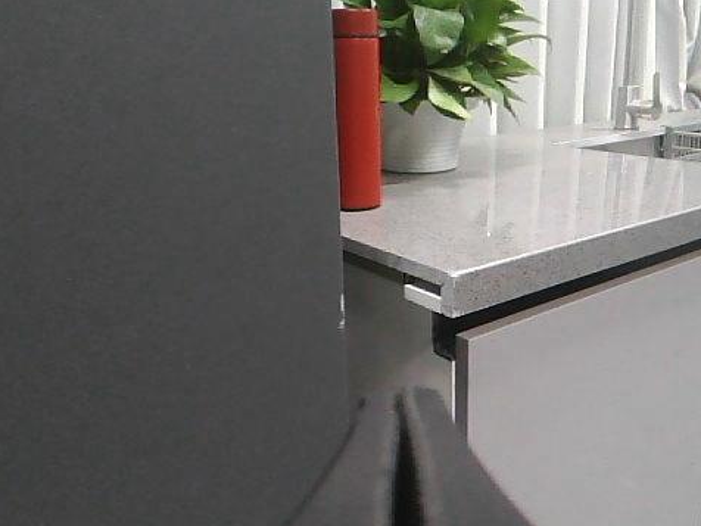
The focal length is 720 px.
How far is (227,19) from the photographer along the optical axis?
1.405 feet

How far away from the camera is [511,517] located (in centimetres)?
7.7

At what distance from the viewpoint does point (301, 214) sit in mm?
492

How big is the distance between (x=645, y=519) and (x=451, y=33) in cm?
69.6

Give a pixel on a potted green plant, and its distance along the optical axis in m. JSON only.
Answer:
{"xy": [433, 41], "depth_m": 0.955}

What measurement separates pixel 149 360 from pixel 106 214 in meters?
0.092

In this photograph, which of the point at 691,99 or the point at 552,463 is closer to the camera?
the point at 552,463

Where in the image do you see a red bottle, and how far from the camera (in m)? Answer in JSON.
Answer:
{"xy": [358, 108], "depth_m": 0.850}

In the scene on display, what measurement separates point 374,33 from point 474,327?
372mm

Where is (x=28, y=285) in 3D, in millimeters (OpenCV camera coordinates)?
(-169, 11, 397)

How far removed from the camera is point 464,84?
3.348ft

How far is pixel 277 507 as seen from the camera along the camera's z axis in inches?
20.78

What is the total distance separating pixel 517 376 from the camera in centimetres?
71.7

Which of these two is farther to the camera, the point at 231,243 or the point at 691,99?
the point at 691,99

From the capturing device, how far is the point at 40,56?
374 millimetres

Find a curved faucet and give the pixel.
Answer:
(635,34)

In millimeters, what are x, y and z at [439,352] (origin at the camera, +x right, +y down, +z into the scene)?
(85, 86, 686)

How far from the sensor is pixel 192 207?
1.455 feet

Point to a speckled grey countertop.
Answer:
(544, 218)

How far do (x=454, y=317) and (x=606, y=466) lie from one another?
1.118 ft

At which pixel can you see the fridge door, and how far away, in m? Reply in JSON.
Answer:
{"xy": [131, 240], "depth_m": 0.427}

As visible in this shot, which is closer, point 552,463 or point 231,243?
point 231,243
